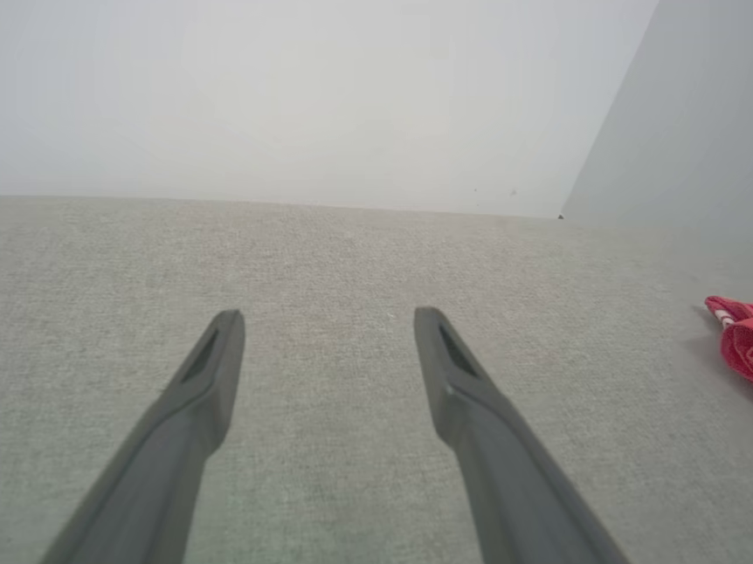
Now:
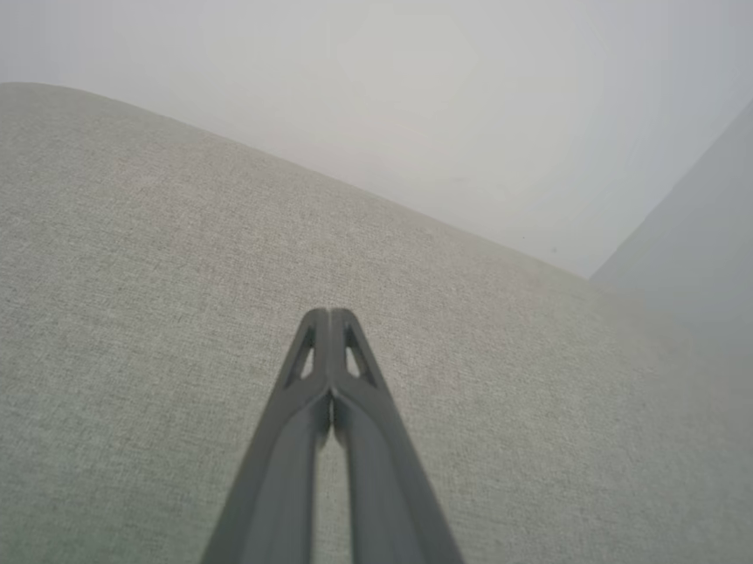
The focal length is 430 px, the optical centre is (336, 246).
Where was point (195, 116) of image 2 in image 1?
[49, 176]
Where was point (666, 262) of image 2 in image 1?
[638, 166]
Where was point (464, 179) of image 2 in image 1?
[389, 147]
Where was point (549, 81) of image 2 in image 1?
[446, 3]
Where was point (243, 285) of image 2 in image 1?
[32, 459]
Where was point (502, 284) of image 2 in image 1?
[460, 276]
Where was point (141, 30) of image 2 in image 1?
out of view
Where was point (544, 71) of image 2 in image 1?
out of view
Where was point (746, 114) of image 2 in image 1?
out of view
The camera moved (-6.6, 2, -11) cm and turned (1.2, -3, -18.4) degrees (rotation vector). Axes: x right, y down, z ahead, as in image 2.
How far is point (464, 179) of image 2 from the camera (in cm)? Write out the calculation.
Match in image 1: (389, 147)
Lens distortion: small
Without the rotation = (389, 147) rotated by (-1.2, 3, 18.4) degrees = (439, 181)
Parallax in x = 439 - 464 = -25 px
Pixels from centre = 439 - 336 = 103 px
Depth = (focal length * move right - pixels from centre * move ahead) / parallax = (430 * (-6.6) - 103 * (-11)) / (-25) = (-2838 - (-1133)) / (-25) = -1705 / (-25) = 68.2 cm
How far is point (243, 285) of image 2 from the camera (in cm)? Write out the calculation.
Match in image 1: (32, 459)
Lens distortion: too large to triangulate
Estimated depth ~ 27.0 cm
